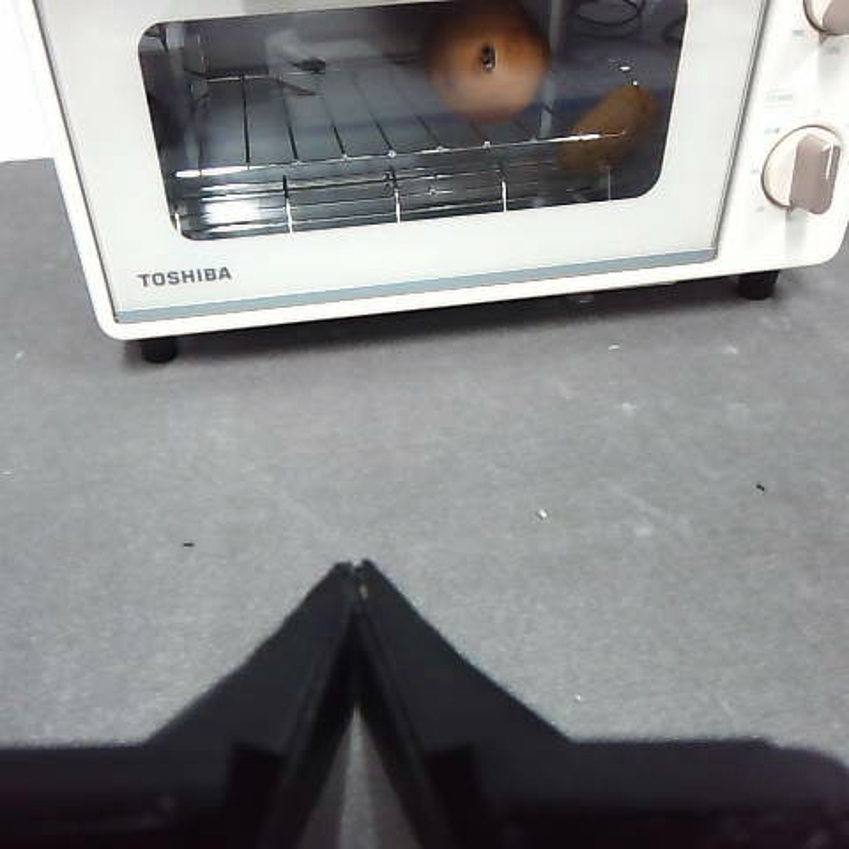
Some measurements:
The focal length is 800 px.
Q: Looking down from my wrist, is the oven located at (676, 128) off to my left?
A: no
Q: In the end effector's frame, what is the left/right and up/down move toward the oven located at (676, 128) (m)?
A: right 0.141m; up 0.069m
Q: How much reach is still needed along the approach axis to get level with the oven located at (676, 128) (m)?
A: approx. 0.273m
